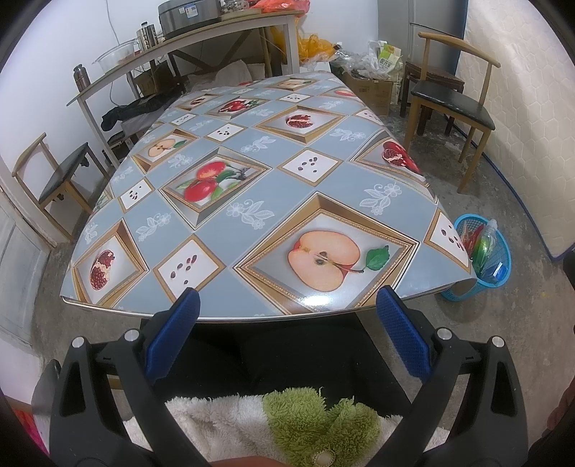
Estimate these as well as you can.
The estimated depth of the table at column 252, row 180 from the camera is 29.1 centimeters.
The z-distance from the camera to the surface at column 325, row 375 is 17.0 centimeters.
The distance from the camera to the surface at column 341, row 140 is 32.8 centimeters.
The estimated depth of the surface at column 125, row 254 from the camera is 23.5 centimeters.
